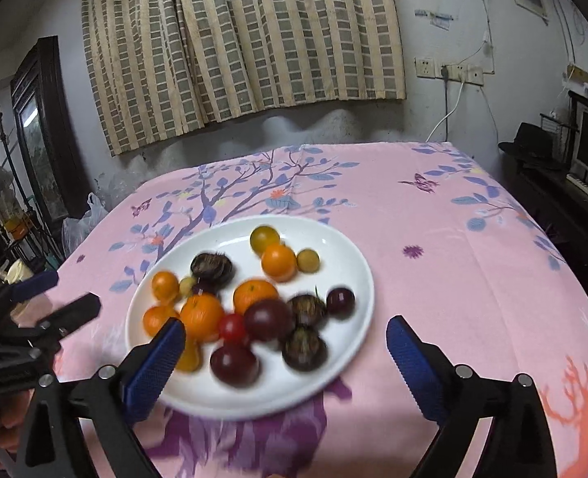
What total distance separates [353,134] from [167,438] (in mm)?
1094

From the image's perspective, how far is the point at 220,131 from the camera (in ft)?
3.35

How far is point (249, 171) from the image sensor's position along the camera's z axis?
0.55m

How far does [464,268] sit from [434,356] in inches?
8.30

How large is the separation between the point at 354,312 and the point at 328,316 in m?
0.03

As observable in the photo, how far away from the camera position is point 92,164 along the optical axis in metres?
1.16

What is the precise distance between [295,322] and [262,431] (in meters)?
0.09

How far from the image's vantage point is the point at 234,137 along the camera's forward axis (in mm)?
1034

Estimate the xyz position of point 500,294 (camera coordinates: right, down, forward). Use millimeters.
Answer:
(214, 54, 191)

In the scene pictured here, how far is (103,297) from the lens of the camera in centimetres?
29.6

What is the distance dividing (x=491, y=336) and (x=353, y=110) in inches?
38.46

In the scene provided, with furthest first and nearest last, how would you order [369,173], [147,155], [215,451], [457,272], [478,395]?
[147,155], [369,173], [457,272], [215,451], [478,395]

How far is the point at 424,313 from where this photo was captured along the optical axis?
0.20 meters

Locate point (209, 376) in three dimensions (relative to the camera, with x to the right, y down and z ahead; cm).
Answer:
(-7.3, 11.9, 18.7)

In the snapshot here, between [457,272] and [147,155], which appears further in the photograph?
[147,155]

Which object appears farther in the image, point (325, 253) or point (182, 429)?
point (325, 253)

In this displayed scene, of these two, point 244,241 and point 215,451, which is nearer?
point 215,451

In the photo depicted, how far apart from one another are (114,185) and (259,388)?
123.7 cm

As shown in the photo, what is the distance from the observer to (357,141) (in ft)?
3.27

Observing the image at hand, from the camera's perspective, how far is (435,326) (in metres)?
0.19

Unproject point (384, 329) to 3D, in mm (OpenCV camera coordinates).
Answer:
(80, 80, 204)

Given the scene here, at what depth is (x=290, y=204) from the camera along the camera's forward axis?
406 mm

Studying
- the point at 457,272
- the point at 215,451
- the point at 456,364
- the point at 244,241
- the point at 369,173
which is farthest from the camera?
the point at 369,173
